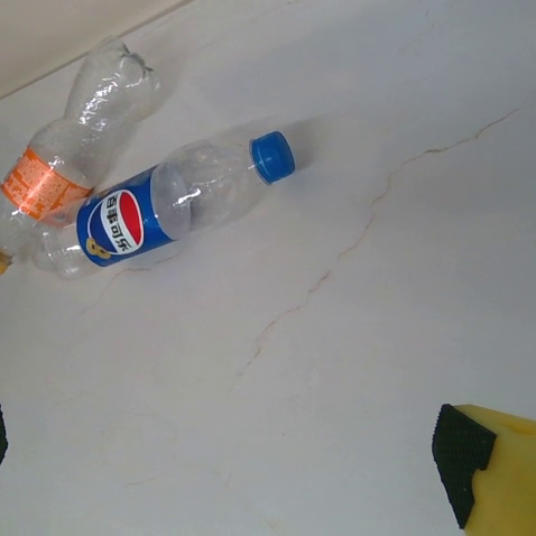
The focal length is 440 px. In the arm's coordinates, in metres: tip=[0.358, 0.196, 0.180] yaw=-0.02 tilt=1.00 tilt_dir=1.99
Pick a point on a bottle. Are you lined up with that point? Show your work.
Bottle: pixel (66, 157)
Where the gripper would land if lowered straight down: (400, 441)
Gap right in the picture ~ -0.243 m
Gap up in the picture ~ 0.242 m
Picture right, in the arm's axes = (cos(yaw), sin(yaw)) = (cos(-0.02), sin(-0.02)) = (1.000, -0.020)
Picture up, in the arm's axes = (-sin(yaw), cos(yaw)) = (0.020, 1.000)
Move = gap right * picture right + gap up * picture up = -0.243 * (1.000, -0.020) + 0.242 * (0.020, 1.000) = (-0.238, 0.247) m
Target = tip + move = (0.358, 0.196) + (-0.238, 0.247) = (0.120, 0.443) m
Length of the move = sqrt((-0.238)**2 + 0.247**2) = 0.343 m
Lined up (within 0.02 m)? 0.343 >= 0.02, so no
